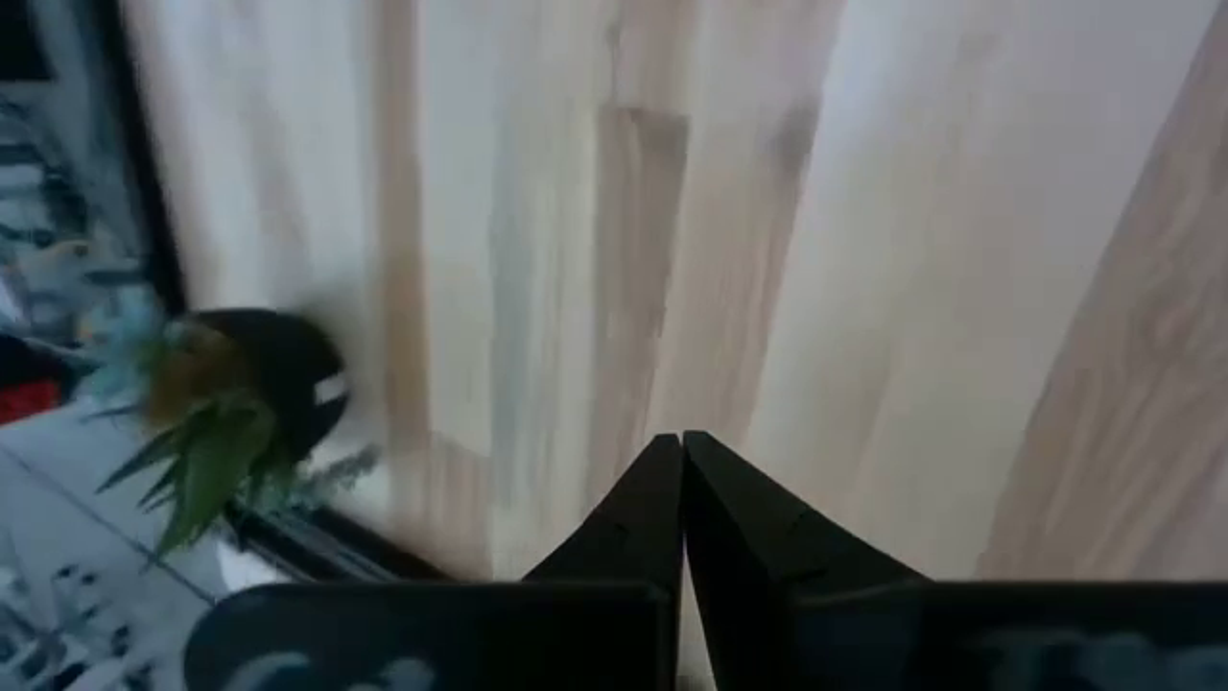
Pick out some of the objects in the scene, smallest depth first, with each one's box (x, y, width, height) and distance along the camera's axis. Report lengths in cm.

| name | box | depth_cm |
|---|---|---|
| green potted plant | [81, 309, 295, 248] | 29.6 |
| black plant pot | [188, 309, 159, 154] | 33.8 |

